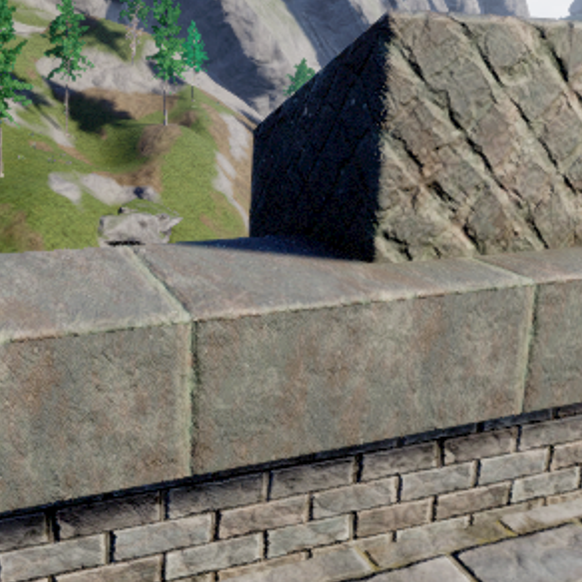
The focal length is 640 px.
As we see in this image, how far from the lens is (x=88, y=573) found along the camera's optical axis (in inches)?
86.7

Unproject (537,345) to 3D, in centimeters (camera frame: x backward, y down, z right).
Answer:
(-264, 19, 92)

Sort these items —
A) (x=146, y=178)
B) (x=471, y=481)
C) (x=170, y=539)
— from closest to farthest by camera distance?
(x=170, y=539) → (x=471, y=481) → (x=146, y=178)

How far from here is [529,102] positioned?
2.74m

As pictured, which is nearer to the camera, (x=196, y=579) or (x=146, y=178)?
(x=196, y=579)

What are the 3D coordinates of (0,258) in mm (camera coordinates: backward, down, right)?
(-2421, -131, -1161)

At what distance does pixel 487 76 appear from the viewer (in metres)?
2.61

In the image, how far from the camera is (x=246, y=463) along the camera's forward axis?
2.20 metres

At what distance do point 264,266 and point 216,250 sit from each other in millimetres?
296

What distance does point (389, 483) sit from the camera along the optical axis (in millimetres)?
2656

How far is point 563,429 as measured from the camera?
117 inches

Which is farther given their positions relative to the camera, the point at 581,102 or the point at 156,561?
the point at 581,102

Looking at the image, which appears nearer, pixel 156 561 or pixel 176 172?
pixel 156 561

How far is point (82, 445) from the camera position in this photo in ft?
6.27

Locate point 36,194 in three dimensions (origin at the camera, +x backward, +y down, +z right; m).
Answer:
(-44.85, -7.19, -18.95)

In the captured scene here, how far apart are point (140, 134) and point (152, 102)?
367 inches

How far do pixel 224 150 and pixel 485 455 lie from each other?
67.6 metres

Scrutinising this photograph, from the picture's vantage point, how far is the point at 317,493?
252 cm

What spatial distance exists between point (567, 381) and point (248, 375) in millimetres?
1391

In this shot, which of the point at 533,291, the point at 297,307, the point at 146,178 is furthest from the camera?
the point at 146,178

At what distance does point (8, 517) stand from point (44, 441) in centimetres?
36

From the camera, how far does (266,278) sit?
238 cm

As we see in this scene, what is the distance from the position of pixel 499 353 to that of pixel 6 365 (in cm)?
176
